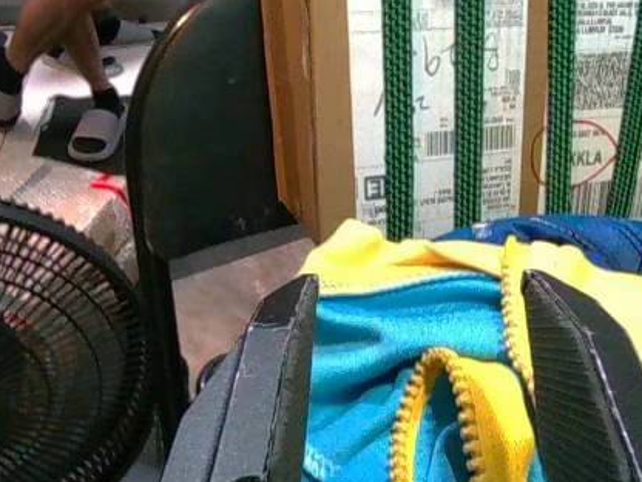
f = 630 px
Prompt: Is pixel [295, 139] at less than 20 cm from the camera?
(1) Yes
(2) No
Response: (2)

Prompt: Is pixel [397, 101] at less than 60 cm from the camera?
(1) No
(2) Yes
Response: (2)

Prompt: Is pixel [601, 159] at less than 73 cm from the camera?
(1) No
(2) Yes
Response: (2)

